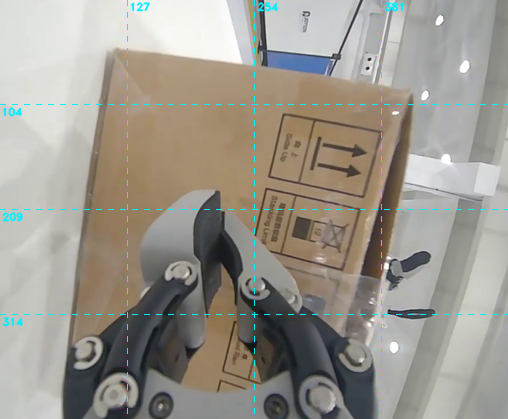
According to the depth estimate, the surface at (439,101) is 217.5 inches from the camera.
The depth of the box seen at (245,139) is 5.3 inches.
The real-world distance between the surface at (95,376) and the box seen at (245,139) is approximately 4.4 inches.
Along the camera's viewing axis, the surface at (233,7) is 94.0 inches out.
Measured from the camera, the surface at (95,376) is 2.4 inches away.
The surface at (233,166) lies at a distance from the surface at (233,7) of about 112.8 inches.
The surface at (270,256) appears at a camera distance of 4.1 inches.
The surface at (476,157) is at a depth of 188.7 inches.
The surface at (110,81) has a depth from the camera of 5.5 inches.
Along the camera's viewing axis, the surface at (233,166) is 5.4 inches out.
